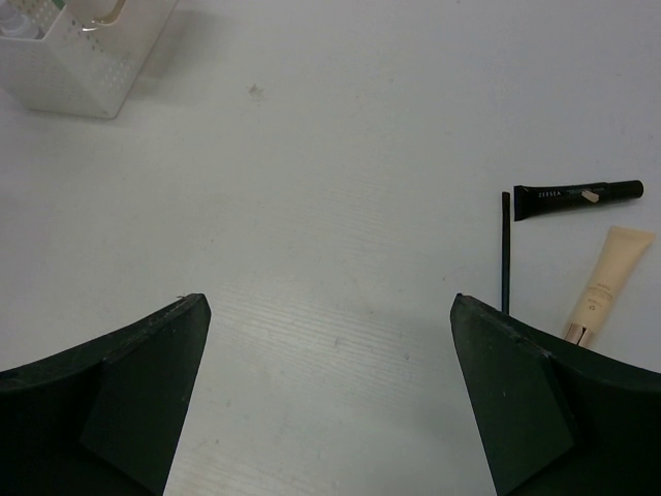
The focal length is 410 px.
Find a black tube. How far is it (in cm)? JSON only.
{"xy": [578, 197], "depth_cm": 31.7}
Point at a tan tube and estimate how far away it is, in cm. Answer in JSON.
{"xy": [609, 279], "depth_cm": 29.3}
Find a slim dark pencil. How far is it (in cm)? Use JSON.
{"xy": [505, 253], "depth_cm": 32.0}
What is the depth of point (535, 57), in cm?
39.4
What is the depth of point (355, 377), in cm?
29.9
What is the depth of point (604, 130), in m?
0.353
